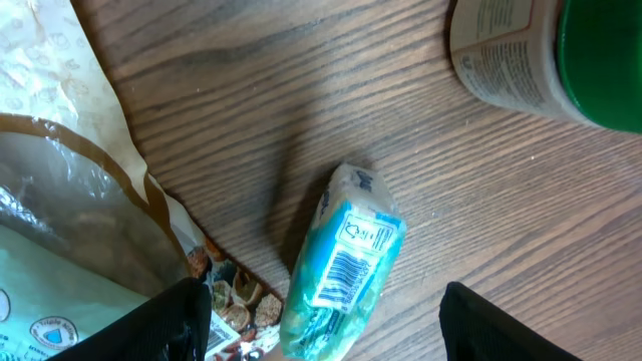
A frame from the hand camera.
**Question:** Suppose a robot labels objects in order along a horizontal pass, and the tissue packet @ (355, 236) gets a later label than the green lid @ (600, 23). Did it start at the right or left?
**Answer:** Right

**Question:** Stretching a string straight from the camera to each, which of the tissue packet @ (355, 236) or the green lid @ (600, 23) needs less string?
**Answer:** The green lid

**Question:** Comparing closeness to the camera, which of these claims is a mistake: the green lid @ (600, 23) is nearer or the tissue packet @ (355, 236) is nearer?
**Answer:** The tissue packet is nearer

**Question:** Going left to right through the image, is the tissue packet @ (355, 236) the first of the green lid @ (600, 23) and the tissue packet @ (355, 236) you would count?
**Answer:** Yes

